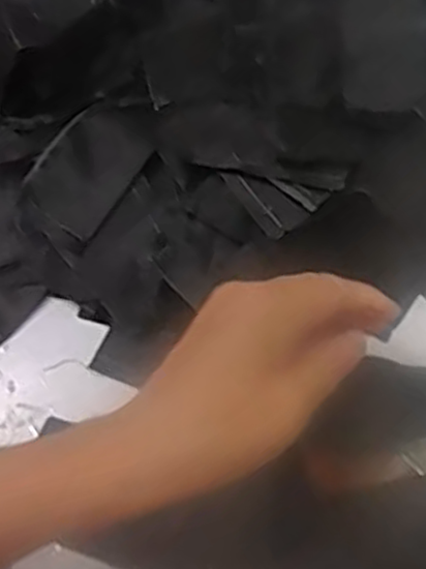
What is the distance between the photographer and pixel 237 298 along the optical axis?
0.996ft

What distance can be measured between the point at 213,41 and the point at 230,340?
233mm

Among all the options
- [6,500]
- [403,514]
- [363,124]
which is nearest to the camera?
[6,500]

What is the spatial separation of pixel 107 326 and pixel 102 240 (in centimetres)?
5.1

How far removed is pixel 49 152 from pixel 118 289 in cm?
9.6

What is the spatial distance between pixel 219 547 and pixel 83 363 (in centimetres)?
13.2

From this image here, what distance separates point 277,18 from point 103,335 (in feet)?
0.72

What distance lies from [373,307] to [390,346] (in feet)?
0.37

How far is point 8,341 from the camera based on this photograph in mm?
470

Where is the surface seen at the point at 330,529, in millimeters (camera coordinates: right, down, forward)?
(58, 116, 384)

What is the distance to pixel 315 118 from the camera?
44.1 cm

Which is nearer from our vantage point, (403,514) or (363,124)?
(403,514)

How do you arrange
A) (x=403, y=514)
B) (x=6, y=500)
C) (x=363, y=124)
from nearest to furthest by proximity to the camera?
(x=6, y=500) → (x=403, y=514) → (x=363, y=124)

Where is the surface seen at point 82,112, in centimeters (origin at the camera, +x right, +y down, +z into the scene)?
(-8.3, -11.0, 47.4)

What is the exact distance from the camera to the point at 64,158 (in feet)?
1.52

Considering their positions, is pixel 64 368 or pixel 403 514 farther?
pixel 64 368

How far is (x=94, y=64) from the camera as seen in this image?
0.54m

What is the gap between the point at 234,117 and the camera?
45.0 centimetres

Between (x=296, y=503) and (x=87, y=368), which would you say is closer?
(x=296, y=503)

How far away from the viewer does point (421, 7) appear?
44.8 centimetres

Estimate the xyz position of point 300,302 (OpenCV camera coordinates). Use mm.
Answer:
(35, 7, 300)

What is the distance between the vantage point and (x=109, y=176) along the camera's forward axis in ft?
1.51

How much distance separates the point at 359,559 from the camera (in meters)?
0.38
